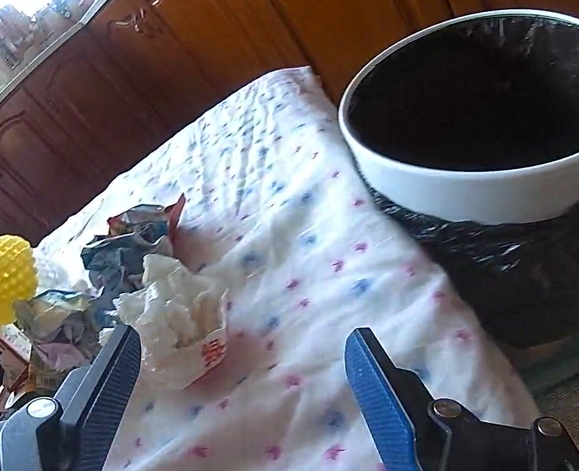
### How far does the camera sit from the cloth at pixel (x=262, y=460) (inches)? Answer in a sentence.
I'd estimate 6.0 inches.

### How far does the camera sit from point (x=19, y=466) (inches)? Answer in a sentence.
I'd estimate 1.9 inches.

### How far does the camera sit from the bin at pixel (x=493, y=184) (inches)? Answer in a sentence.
I'd estimate 5.9 inches.

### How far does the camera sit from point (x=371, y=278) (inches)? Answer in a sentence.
I'd estimate 7.4 inches.

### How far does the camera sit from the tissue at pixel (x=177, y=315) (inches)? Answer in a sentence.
I'd estimate 7.2 inches.

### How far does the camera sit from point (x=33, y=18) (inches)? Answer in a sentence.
I'd estimate 54.4 inches.

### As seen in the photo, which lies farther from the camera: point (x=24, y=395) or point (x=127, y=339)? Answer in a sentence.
It's point (x=24, y=395).

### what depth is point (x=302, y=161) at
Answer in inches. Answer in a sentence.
I'd say 11.0 inches.

